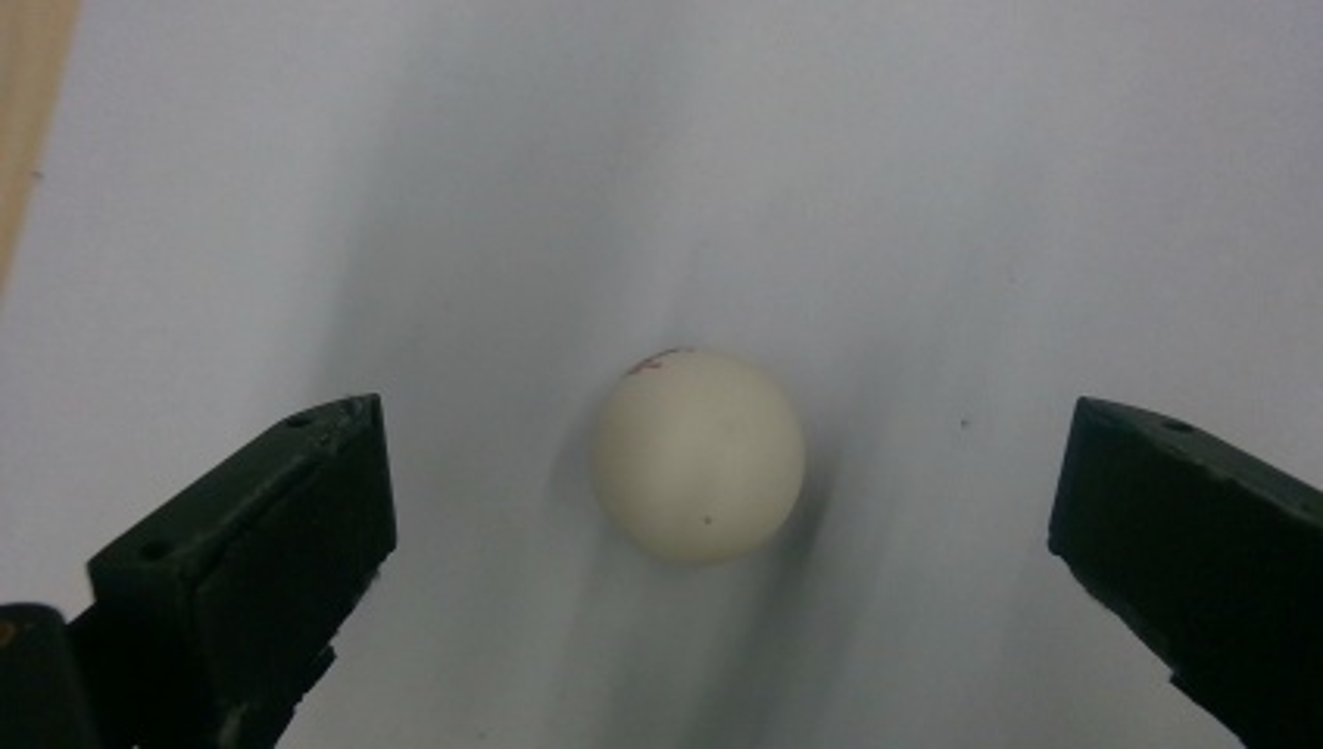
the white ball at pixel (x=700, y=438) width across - 4 centimeters
